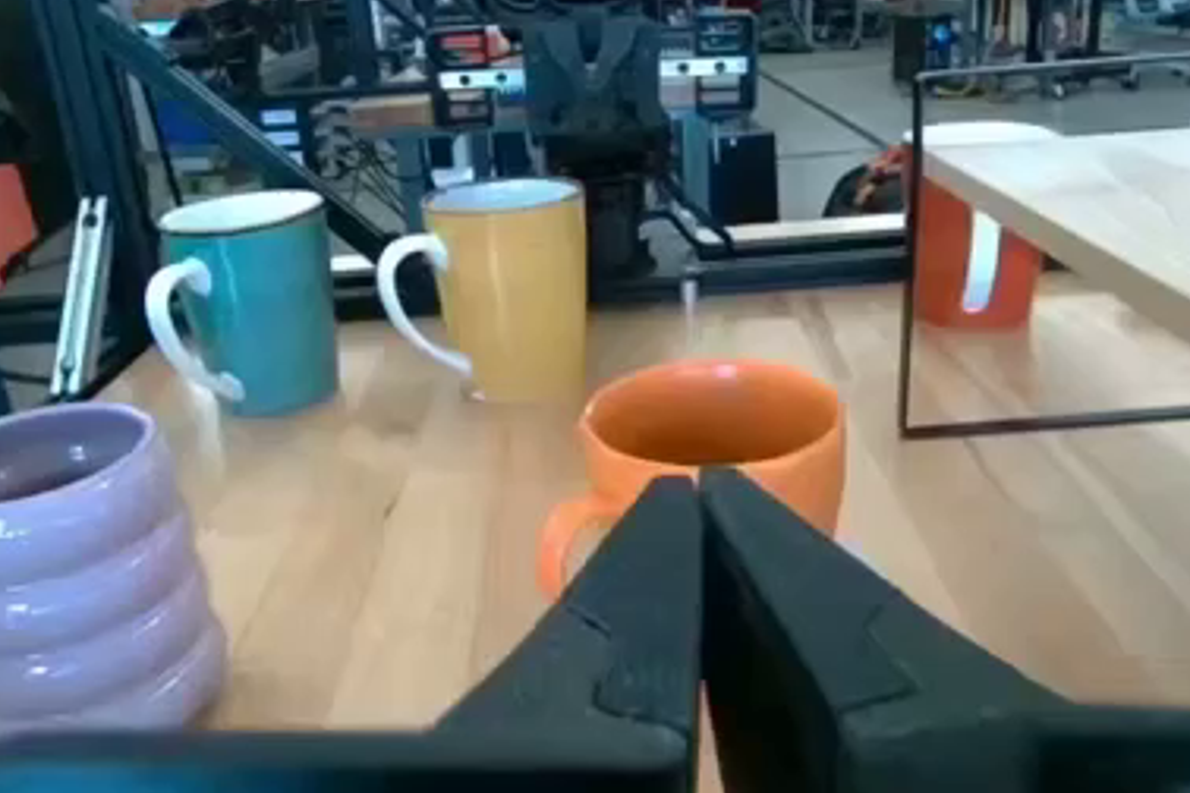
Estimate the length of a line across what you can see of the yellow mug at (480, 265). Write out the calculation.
Actual span ≈ 12.3 cm
Endpoints: (480, 184), (480, 394)
Apparent span = 394 - 184 = 210 px
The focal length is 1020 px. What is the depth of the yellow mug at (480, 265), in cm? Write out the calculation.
Depth = focal length × actual span / apparent span = 1020 × 12.3 / 210 = 59.7 cm
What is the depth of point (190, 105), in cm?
70.9
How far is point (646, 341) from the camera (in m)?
0.67
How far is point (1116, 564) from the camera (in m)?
0.40
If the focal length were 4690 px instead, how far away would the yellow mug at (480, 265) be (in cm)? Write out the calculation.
Depth = focal length × actual span / apparent span = 4690 × 12.3 / 210 = 274.7 cm
